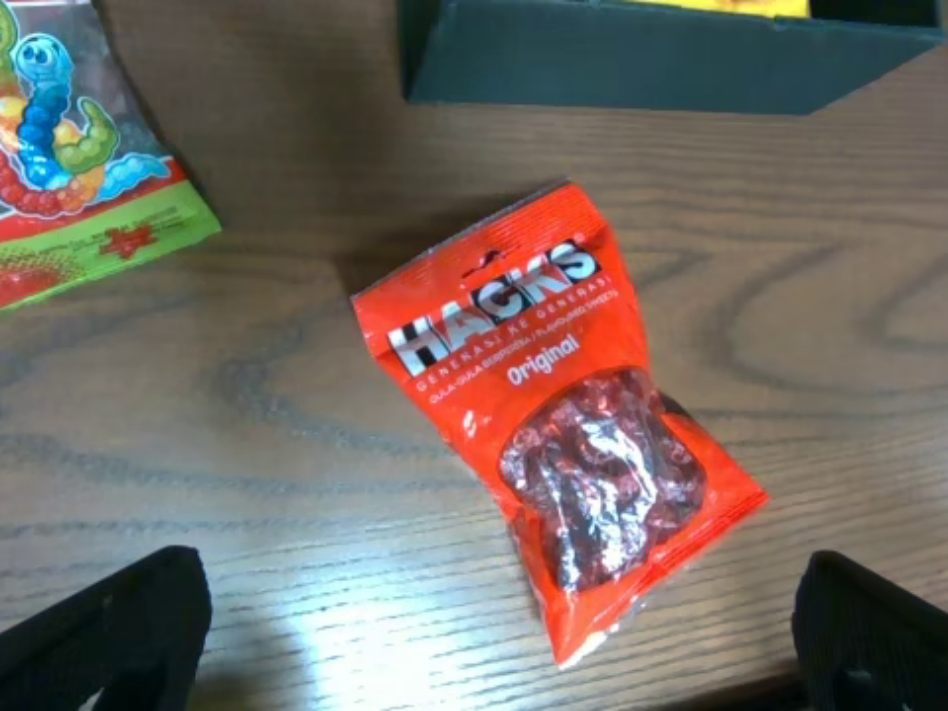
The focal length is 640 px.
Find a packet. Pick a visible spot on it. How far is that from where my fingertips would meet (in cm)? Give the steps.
Where the fingertips would meet: pixel (490, 583), depth: about 9.5 cm
Packet: pixel (502, 328), depth: about 24.2 cm
Forward = object depth - fingertip depth = 24.2 - 9.5 = 14.7 cm
Right of the fingertips: about 0.3 cm
Down from the fingertips: about -4.4 cm
Total distance = sqrt(forward^2 + right^2 + down^2) = sqrt(14.7^2 + 0.3^2 + (-4.4)^2) = 15.3 cm
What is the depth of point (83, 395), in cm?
22.3
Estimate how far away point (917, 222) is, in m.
0.34
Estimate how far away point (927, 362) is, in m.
0.34
